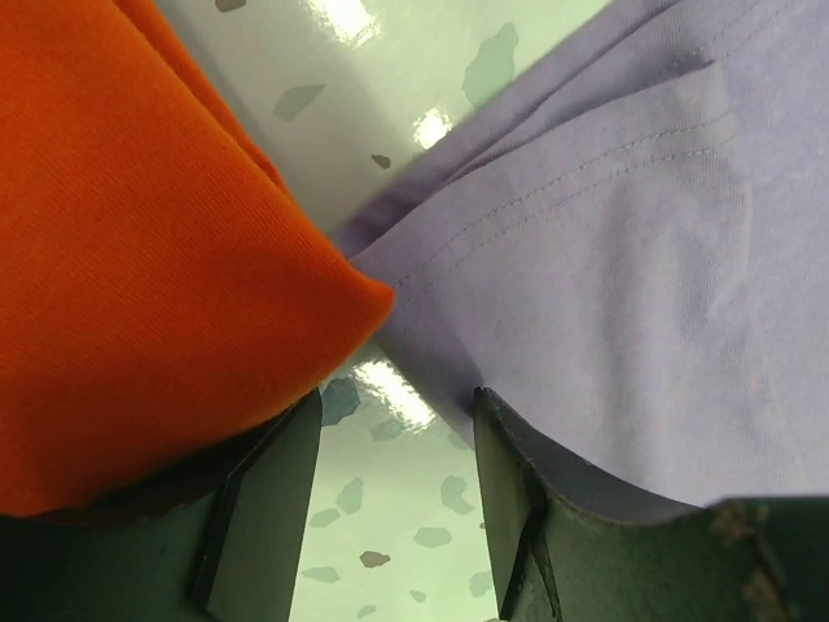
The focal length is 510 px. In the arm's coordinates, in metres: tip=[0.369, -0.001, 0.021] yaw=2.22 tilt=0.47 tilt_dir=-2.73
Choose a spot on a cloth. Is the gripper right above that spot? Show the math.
Cloth: at (602, 253)
Spot straight below the gripper: (392, 380)
Offset right in the picture ≈ 0.063 m
Offset up in the picture ≈ 0.040 m
Picture right, in the arm's axes = (cos(yaw), sin(yaw)) = (cos(2.22), sin(2.22)) = (-0.605, 0.797)
Picture up, in the arm's axes = (-sin(yaw), cos(yaw)) = (-0.797, -0.605)
Move = offset right × picture right + offset up × picture up = 0.063 × (-0.605, 0.797) + 0.040 × (-0.797, -0.605) = (-0.070, 0.026) m
Goal = tip + move = (0.369, -0.001) + (-0.070, 0.026) = (0.299, 0.025) m
Length of the move = √((-0.070)² + 0.026²) = 0.075 m
Lined up (within 0.02 m)? 0.075 ≥ 0.02, so no
